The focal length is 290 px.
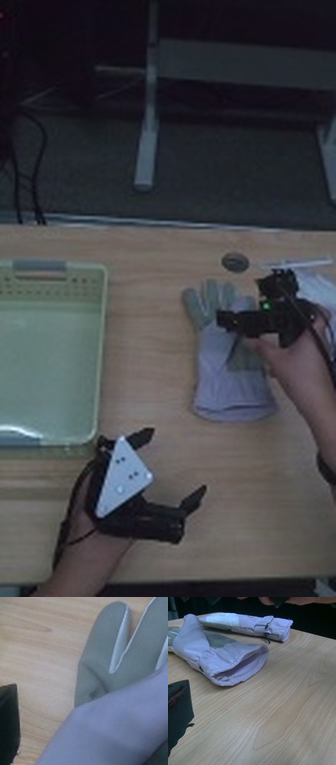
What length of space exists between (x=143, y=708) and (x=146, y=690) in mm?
10

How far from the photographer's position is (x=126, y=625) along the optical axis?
0.680 ft

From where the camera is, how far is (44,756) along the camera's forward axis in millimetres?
165

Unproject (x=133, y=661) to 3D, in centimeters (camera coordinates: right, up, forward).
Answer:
(3.3, 1.3, 19.2)

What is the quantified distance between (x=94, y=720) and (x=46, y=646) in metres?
0.106

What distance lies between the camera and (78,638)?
23.8cm

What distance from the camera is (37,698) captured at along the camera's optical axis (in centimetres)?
22.0

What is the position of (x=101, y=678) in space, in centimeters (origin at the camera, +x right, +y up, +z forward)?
(1.2, 0.2, 19.0)

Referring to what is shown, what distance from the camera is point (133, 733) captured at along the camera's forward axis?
139 mm

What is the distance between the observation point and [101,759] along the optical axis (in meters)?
0.141

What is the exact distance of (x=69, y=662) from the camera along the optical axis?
229 millimetres

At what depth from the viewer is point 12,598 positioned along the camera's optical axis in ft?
0.910

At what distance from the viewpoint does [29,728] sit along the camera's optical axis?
0.209m

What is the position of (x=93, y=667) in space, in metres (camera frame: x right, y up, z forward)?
(0.006, 0.009, 0.194)

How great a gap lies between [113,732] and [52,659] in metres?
0.107

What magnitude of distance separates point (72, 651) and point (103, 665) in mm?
49

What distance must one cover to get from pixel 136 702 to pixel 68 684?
8.5 cm
